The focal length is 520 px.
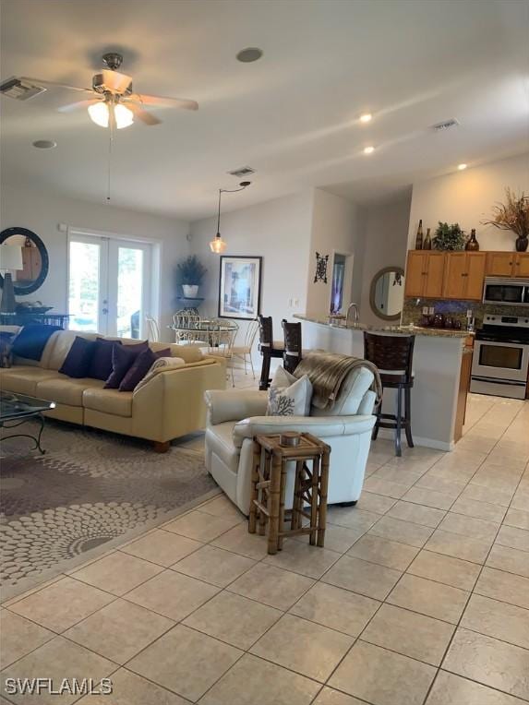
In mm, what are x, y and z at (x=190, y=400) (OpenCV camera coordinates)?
(-626, 410, 4376)

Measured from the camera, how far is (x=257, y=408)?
3680 mm

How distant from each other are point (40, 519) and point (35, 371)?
8.40ft

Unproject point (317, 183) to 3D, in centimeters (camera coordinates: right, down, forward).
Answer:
(79, -254, 774)

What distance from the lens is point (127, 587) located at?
2.34 meters

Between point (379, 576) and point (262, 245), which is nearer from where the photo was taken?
point (379, 576)

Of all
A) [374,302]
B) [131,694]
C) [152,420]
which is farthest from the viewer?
[374,302]

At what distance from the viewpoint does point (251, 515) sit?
2887 mm

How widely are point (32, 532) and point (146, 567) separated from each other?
0.75 metres

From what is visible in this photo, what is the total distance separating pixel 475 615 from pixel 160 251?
7.55 m

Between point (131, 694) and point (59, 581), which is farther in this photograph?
point (59, 581)

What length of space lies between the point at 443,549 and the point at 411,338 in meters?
1.97

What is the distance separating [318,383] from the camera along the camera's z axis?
334 cm

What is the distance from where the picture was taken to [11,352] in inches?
212

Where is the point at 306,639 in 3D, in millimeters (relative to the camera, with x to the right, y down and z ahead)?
(168, 1136, 2045)

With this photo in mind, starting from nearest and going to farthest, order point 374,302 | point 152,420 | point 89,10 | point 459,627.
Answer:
point 459,627, point 89,10, point 152,420, point 374,302

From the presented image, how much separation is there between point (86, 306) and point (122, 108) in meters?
4.63

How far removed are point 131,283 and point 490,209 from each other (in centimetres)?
571

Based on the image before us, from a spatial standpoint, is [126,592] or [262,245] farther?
[262,245]

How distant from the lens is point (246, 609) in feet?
7.28

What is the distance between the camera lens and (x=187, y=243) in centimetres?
927

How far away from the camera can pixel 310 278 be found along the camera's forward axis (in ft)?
26.6

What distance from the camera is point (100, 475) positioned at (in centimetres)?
365
